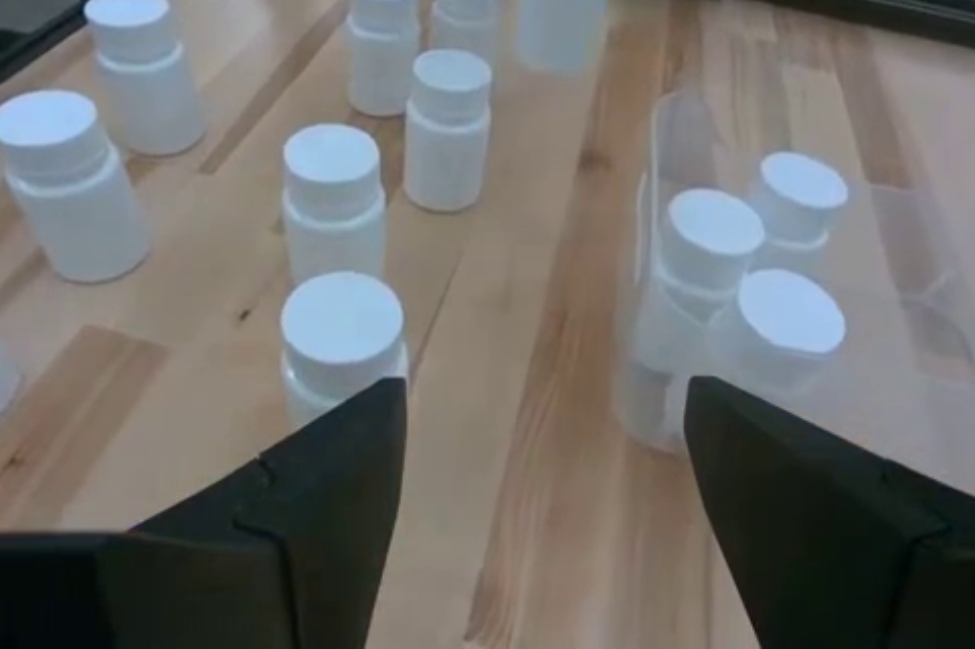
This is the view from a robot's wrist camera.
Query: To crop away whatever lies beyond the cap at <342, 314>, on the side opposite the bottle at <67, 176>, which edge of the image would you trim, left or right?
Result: right
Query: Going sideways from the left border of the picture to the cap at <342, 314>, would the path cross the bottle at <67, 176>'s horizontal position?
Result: yes
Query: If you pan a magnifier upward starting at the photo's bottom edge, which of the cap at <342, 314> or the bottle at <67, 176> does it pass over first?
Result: the cap
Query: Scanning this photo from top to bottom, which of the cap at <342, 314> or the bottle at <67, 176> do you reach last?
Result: the cap
